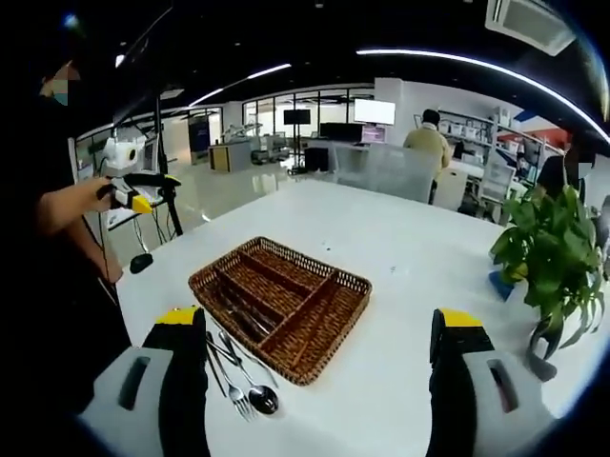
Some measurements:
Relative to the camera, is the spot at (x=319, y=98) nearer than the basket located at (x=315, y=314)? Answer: Nope
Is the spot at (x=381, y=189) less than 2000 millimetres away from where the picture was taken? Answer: Yep
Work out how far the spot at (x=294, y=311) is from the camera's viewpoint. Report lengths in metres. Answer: Roughly 0.345 metres
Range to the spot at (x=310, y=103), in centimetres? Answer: Roughly 537.6 centimetres
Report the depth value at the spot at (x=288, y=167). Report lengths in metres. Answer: Roughly 5.393 metres
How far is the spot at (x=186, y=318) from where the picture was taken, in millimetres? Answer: Roughly 81 millimetres
